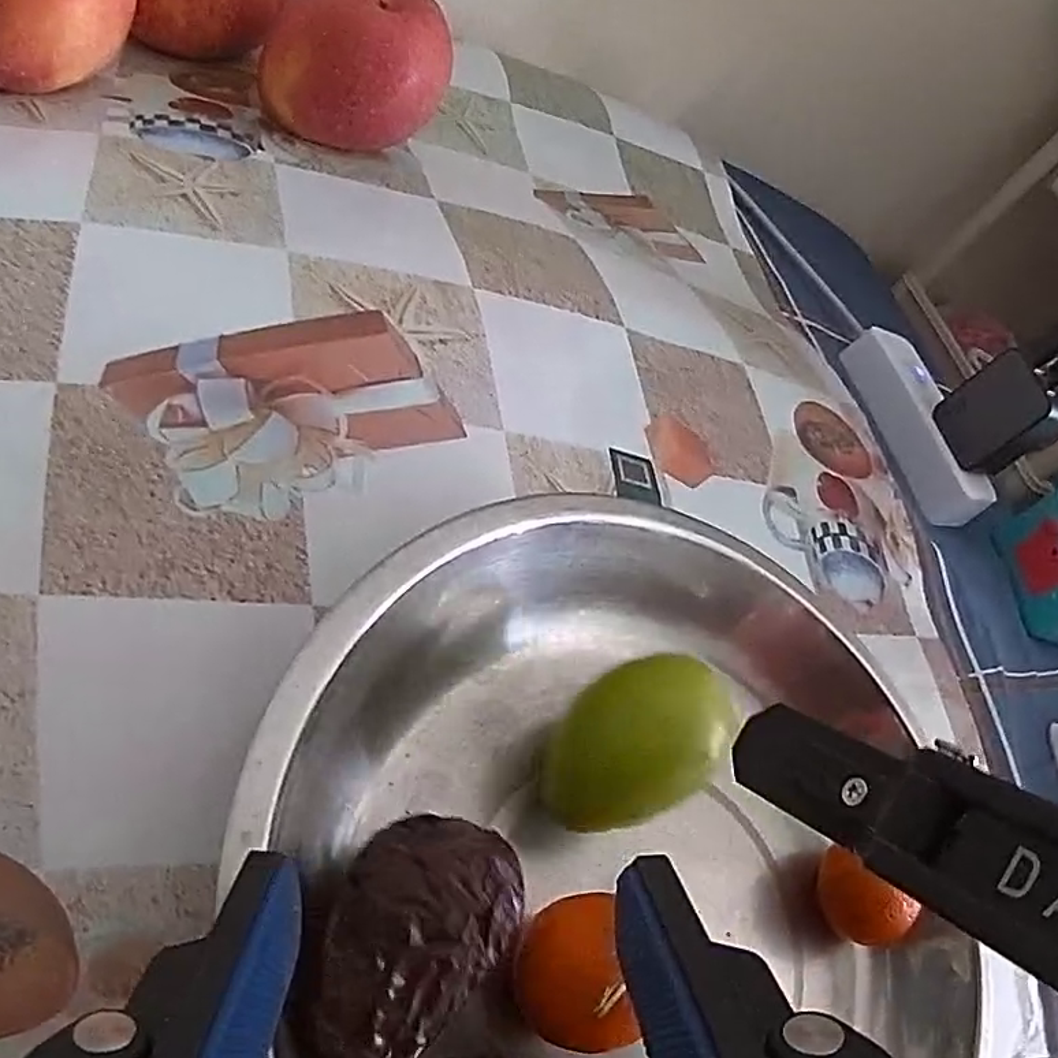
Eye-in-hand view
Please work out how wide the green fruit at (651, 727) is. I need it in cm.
3.3 cm

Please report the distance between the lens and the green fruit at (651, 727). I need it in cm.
17.4 cm

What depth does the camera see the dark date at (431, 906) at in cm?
14.9 cm

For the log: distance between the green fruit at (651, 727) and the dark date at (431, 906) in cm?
6.1 cm

